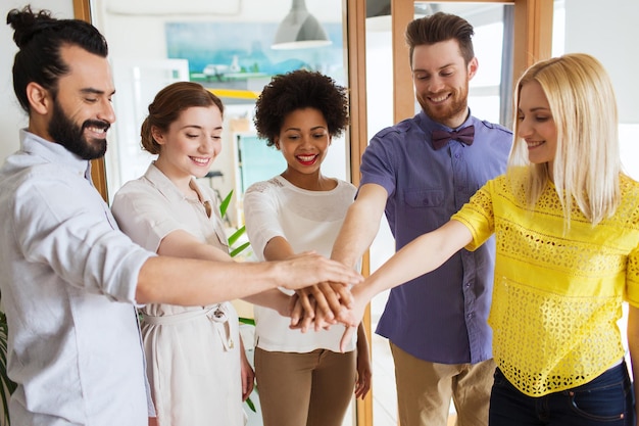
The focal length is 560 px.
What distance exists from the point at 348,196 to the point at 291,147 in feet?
0.94

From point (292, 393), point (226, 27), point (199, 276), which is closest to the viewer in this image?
point (199, 276)

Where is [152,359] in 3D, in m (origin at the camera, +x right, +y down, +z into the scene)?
(-0.51, 0.44, 1.70)

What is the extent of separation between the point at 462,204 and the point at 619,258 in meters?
0.57

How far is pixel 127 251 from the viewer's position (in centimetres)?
124

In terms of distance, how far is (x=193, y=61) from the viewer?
2.65m

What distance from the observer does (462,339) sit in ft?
6.40

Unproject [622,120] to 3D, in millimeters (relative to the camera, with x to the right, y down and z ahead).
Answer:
(2103, -645, 3881)

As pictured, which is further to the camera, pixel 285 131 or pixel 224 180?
pixel 224 180

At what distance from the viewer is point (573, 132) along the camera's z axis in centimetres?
151

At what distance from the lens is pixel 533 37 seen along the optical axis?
2.85 meters

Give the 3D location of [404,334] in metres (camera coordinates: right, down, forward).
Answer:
(0.31, 0.44, 2.02)

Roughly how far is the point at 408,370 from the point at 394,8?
5.48 feet

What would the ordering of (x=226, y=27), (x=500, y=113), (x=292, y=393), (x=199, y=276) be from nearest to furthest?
(x=199, y=276), (x=292, y=393), (x=226, y=27), (x=500, y=113)

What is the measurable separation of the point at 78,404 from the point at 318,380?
96cm

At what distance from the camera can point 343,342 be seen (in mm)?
1723

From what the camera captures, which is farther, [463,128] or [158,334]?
[463,128]

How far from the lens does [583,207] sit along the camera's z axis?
1519mm

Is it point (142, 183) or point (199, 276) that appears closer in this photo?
point (199, 276)

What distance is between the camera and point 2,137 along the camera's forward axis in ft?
7.29

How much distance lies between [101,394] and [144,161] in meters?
1.45

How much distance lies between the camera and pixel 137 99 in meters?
2.59

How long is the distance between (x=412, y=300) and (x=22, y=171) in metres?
1.31
